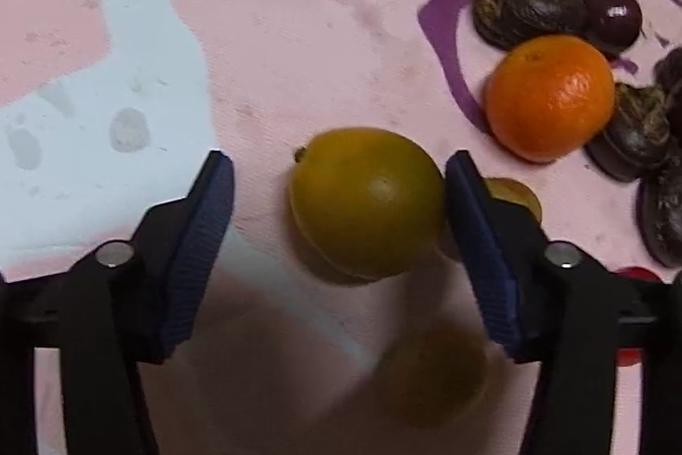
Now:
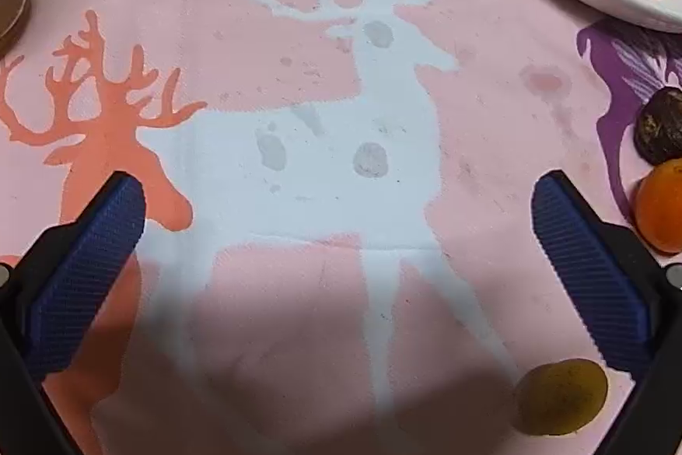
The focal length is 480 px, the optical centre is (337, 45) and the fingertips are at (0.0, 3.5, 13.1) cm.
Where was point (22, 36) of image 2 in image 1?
out of view
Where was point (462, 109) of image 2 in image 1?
[234, 38]
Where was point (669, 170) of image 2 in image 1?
[519, 60]
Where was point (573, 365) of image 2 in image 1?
[439, 339]
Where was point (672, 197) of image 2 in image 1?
[527, 97]
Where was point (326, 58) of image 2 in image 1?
[72, 21]
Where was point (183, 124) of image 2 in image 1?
out of view
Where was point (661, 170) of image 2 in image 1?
[511, 60]
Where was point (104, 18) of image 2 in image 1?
out of view
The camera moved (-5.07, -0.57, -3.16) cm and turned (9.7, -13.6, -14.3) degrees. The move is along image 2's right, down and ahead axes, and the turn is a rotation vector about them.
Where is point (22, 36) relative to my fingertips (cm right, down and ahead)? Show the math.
In image 1: out of view, so can't triangulate
Depth by eye ≈ 18.8 cm
Right of the camera ≈ -14.7 cm
Down from the camera ≈ -0.4 cm
Offset = (right, down, depth) - fingertips = (-14.7, -0.4, 18.8) - (0.0, 3.5, 13.1) = (-14.7, -3.9, 5.7) cm
Between the fingers? no
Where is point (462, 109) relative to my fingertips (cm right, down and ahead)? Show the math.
In image 1: (234, 38)
Lens distortion: small
Corrected for the turn = (234, 38) rotated by (-9.7, 13.6, 14.3) degrees = (343, 108)
Shift in x = 343 - 462 = -119 px
Pixels from centre = 343 - 337 = 6 px
Depth = (focal length · move right - pixels from centre · move ahead) / shift = (480 · (-5.07) - 6 · (-3.16)) / (-119) = (-2433.6 - (-18.96)) / (-119) = -2414.64 / (-119) = 20.3 cm
Right of the camera = (x - centre x) · depth / focal length = (462 - 337) · 20.3 / 480 = 5.3 cm
Down from the camera = (y - centre y) · depth / focal length = (109 - 45) · 20.3 / 480 = 2.7 cm
Offset = (right, down, depth) - fingertips = (5.3, 2.7, 20.3) - (0.0, 3.5, 13.1) = (5.3, -0.8, 7.2) cm
Between the fingers? no
